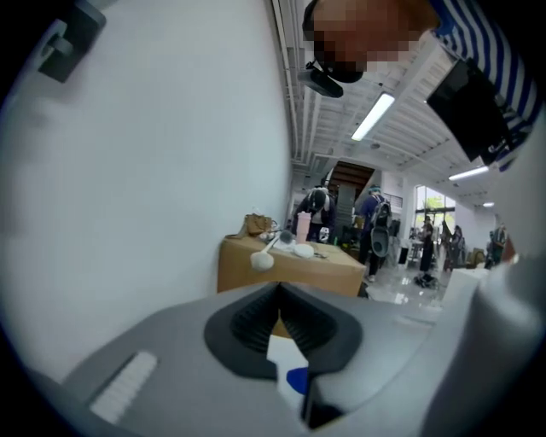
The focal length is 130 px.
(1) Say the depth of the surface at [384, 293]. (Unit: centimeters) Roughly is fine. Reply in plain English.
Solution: From the lens, the surface at [384, 293] is about 146 centimeters away.
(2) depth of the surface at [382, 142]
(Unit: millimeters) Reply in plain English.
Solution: In this image, the depth of the surface at [382, 142] is roughly 2017 millimeters.
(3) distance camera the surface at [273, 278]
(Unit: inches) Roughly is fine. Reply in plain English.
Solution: The distance between the lens and the surface at [273, 278] is 26 inches.
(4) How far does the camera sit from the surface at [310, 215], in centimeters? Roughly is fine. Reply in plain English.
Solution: The surface at [310, 215] sits 103 centimeters from the camera.
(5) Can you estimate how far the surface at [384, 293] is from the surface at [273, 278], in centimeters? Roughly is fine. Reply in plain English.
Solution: A string stretched from the surface at [273, 278] to the surface at [384, 293] would measure 208 centimeters.
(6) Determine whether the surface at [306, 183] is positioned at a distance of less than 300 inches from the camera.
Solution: yep
